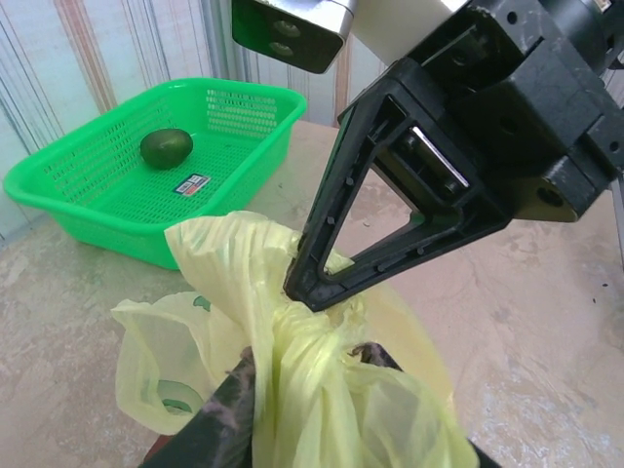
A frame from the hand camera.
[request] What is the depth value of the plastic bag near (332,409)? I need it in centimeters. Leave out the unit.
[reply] 8.3
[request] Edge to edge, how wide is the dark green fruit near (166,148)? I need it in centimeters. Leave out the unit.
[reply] 7.7
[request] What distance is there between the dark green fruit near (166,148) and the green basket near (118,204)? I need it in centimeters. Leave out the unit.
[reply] 10.9
